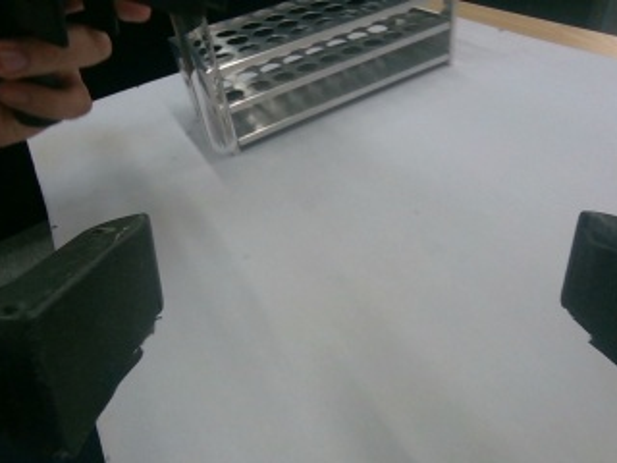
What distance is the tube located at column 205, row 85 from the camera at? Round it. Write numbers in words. Thirty-three centimetres.
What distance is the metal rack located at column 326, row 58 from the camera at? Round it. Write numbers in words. Thirty-six centimetres.
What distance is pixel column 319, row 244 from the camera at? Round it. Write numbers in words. Twenty-seven centimetres.
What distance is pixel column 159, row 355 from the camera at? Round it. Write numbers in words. Twenty-two centimetres.
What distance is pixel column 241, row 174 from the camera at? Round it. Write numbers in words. Thirty-three centimetres.
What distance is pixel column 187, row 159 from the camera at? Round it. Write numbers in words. Thirty-six centimetres.
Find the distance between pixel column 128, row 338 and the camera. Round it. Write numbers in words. Eight centimetres.
